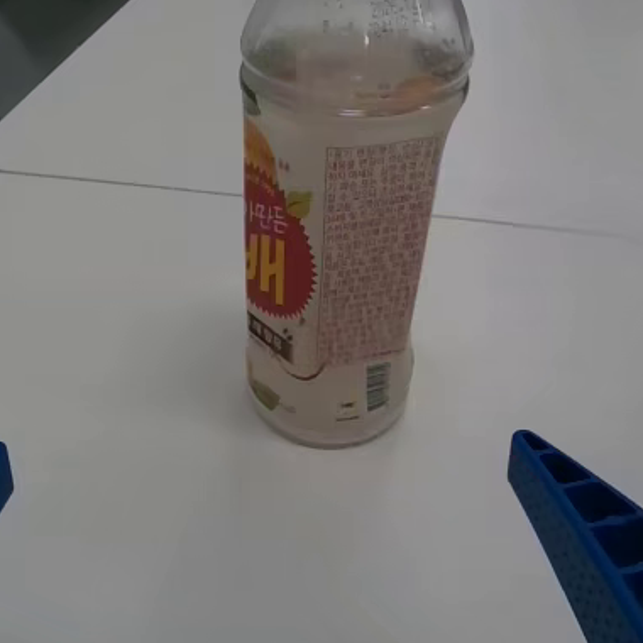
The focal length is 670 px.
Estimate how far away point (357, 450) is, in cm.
26.1
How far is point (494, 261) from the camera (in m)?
0.355
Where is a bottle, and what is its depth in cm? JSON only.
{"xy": [352, 80], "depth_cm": 17.0}
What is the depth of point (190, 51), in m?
0.593
